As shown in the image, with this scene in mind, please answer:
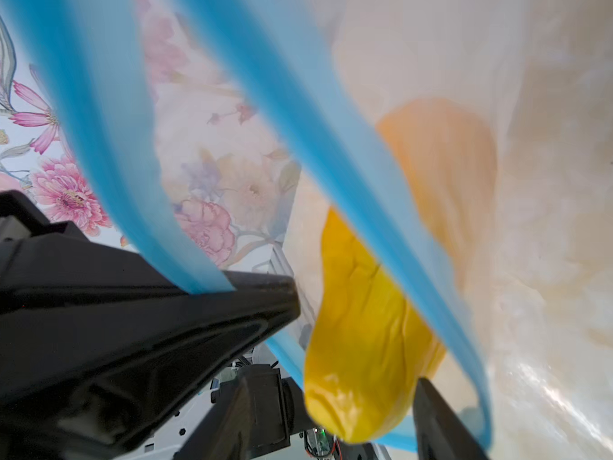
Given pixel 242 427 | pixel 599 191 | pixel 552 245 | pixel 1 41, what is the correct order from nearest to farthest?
pixel 242 427 → pixel 599 191 → pixel 552 245 → pixel 1 41

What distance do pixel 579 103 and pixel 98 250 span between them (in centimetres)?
25.0

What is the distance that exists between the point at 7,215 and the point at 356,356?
0.419 feet

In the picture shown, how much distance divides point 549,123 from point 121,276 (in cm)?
24.2

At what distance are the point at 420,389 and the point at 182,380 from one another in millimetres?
78

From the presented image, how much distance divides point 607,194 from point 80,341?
0.787ft

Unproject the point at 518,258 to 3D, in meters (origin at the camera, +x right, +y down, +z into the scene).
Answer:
(0.148, 0.018, 0.196)

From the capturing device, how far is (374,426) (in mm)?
91

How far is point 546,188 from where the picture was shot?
0.182 m

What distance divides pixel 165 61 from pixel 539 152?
493 millimetres

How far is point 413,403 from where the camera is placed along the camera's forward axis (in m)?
0.093

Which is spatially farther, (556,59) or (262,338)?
(556,59)

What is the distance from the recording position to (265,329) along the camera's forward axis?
10.0 cm

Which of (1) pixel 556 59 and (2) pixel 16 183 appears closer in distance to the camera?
(1) pixel 556 59

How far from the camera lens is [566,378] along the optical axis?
16.8 centimetres

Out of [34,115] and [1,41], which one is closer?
[1,41]

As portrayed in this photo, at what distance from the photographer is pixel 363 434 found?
0.093 m

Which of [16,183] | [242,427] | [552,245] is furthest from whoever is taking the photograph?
[16,183]

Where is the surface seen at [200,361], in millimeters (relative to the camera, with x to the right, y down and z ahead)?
(-35, 42, 107)

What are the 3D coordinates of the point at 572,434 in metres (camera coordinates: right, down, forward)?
(0.159, 0.114, 0.165)

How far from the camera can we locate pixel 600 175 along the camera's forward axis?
0.157 m

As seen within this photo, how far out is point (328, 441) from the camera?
39.2 centimetres

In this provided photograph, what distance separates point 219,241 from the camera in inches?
24.83
